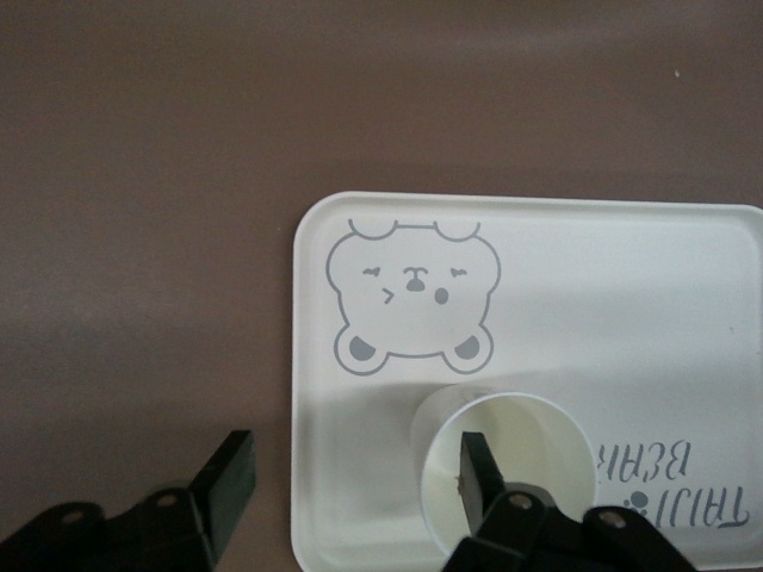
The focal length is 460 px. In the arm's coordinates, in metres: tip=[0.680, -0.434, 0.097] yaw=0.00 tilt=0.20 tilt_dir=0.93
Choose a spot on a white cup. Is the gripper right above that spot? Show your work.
White cup: at (539, 446)
Going straight down, the gripper lands at: (347, 412)
Gap right in the picture ≈ 0.108 m
Gap up in the picture ≈ -0.021 m
Picture right, in the arm's axes = (cos(yaw), sin(yaw)) = (cos(0.00), sin(0.00)) = (1.000, 0.000)
Picture up, in the arm's axes = (-sin(yaw), cos(yaw)) = (0.000, 1.000)
Move = gap right × picture right + gap up × picture up = 0.108 × (1.000, 0.000) + (-0.021) × (0.000, 1.000) = (0.108, -0.021) m
New position = tip + move = (0.680, -0.434) + (0.108, -0.021) = (0.788, -0.455) m
Distance to move = √(0.108² + (-0.021)²) = 0.110 m
Lined up (within 0.02 m)? 0.110 ≥ 0.02, so no
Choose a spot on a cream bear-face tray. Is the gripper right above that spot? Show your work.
Cream bear-face tray: at (613, 310)
Going straight down, the gripper lands at: (347, 412)
Gap right in the picture ≈ 0.166 m
Gap up in the picture ≈ 0.055 m
Picture right, in the arm's axes = (cos(yaw), sin(yaw)) = (cos(0.00), sin(0.00)) = (1.000, 0.000)
Picture up, in the arm's axes = (-sin(yaw), cos(yaw)) = (0.000, 1.000)
Move = gap right × picture right + gap up × picture up = 0.166 × (1.000, 0.000) + 0.055 × (0.000, 1.000) = (0.166, 0.055) m
New position = tip + move = (0.680, -0.434) + (0.166, 0.055) = (0.846, -0.379) m
Distance to move = √(0.166² + 0.055²) = 0.175 m
Lined up (within 0.02 m)? 0.175 ≥ 0.02, so no
